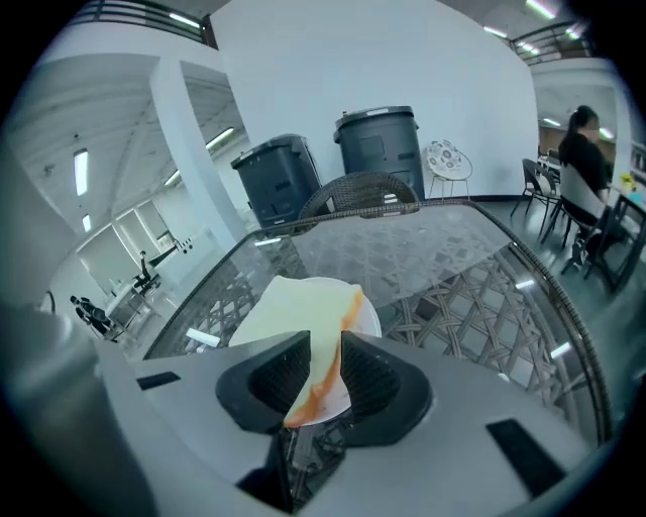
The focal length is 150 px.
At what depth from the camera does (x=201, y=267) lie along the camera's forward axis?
125.22 inches

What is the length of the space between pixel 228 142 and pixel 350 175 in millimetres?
4703

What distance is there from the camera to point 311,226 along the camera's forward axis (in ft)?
1.236

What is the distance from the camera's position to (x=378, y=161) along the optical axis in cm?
87.4

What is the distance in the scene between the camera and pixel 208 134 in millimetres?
2460

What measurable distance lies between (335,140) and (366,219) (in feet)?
3.242

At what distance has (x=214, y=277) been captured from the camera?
0.313 m

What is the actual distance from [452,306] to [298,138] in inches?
52.45

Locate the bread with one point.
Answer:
(299, 308)

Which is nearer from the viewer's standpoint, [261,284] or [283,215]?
[261,284]

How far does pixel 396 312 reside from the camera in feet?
0.503

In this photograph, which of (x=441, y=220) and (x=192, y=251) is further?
(x=192, y=251)

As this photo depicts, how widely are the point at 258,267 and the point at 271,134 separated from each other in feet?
6.451

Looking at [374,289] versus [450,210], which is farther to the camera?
[450,210]

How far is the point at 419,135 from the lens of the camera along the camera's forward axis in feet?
3.864

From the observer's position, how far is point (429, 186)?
1.401 meters

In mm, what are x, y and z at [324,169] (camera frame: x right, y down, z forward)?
(6, -1034, 1632)

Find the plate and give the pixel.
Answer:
[372, 322]

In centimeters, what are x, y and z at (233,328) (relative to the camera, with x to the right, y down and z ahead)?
(-13.0, 10.2, 19.0)
